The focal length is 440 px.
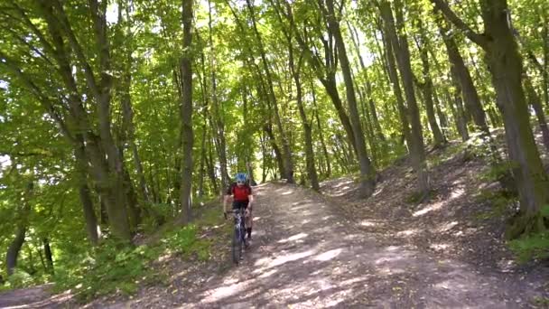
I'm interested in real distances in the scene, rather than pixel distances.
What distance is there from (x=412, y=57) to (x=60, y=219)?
56.3 feet

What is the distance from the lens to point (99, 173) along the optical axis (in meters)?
11.3

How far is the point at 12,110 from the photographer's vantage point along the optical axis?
569 inches

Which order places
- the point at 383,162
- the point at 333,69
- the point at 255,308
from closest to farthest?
the point at 255,308 → the point at 333,69 → the point at 383,162

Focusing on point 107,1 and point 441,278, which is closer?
point 441,278

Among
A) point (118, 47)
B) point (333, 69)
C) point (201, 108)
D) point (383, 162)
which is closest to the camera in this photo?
point (118, 47)

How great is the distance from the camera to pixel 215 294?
7.54 meters

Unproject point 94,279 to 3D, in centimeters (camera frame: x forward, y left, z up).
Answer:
(901, 371, -257)

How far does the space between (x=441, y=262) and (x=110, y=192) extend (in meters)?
8.11

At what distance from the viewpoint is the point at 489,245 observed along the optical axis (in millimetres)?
8094

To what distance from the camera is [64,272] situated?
957cm

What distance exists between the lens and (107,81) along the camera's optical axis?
11.2 metres

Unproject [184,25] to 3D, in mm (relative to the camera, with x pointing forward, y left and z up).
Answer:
(13039, 2676, 3832)

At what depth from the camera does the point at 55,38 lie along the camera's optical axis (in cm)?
1149

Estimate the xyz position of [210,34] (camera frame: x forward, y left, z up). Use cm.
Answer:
(2302, 335, 629)

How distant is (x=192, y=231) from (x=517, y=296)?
789 cm

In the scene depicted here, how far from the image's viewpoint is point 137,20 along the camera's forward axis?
13344 millimetres

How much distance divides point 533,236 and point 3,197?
15090mm

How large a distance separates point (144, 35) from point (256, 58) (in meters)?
13.5

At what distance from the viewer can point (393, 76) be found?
15438mm

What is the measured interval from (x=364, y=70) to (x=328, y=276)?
77.6 feet

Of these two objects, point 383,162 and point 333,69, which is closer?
point 333,69

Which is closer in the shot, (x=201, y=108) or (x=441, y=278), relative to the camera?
(x=441, y=278)
